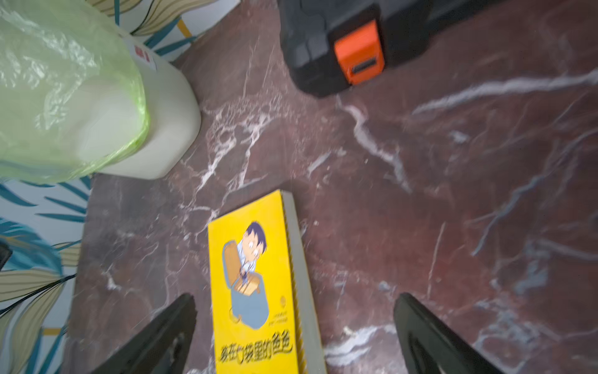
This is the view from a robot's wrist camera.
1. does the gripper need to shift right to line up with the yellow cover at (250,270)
No.
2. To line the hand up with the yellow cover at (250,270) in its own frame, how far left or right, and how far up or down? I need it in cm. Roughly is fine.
Left: 5 cm / down: 11 cm.
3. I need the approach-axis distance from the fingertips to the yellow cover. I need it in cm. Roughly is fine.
11 cm.
